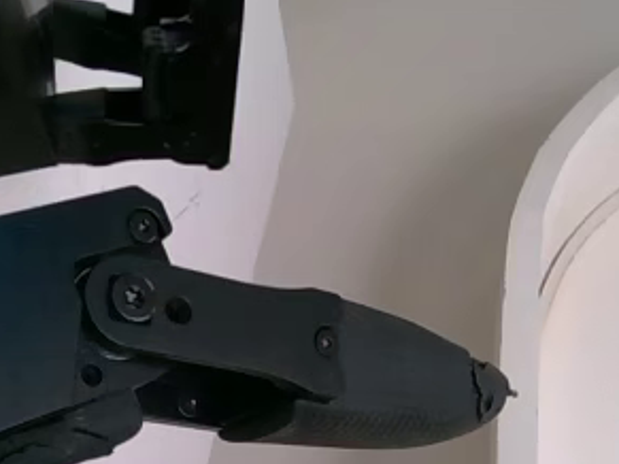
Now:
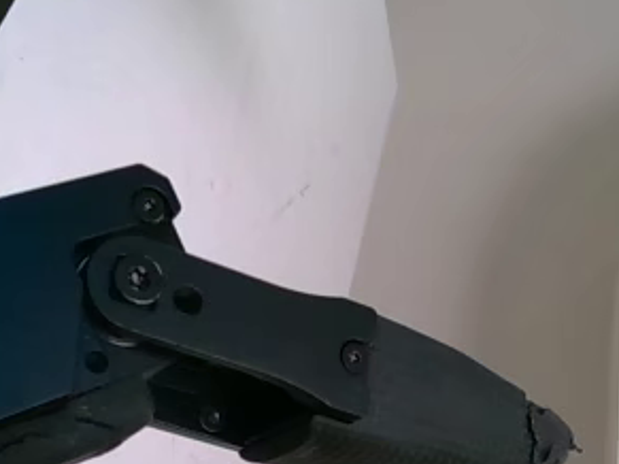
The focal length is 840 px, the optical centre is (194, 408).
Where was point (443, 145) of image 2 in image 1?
[338, 164]
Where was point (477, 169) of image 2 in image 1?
[370, 187]
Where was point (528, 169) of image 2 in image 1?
[418, 188]
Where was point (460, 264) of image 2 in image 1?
[354, 278]
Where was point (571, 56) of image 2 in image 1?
[456, 83]
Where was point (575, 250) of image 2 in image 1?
[461, 265]
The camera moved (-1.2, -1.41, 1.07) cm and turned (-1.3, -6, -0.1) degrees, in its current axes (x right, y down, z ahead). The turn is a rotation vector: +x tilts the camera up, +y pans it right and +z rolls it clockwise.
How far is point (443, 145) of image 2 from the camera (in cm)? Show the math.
Same point in image 1: (338, 164)
Lens distortion: small
Corrected for the turn = (338, 164) rotated by (1.3, 6, 0.1) degrees = (432, 137)
Parallax in x = 432 - 443 = -11 px
Pixels from centre = 432 - 194 = 238 px
Depth = (focal length * move right - pixels from centre * move ahead) / parallax = (840 * (-1.2) - 238 * 1.07) / (-11) = (-1008 - 254.66) / (-11) = -1262.66 / (-11) = 114.8 cm
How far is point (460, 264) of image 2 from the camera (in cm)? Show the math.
Same point in image 1: (354, 278)
Lens distortion: small
Corrected for the turn = (354, 278) rotated by (1.3, 6, 0.1) degrees = (448, 255)
Parallax in x = 448 - 460 = -12 px
Pixels from centre = 448 - 194 = 254 px
Depth = (focal length * move right - pixels from centre * move ahead) / parallax = (840 * (-1.2) - 254 * 1.07) / (-12) = (-1008 - 271.78) / (-12) = -1279.78 / (-12) = 106.6 cm
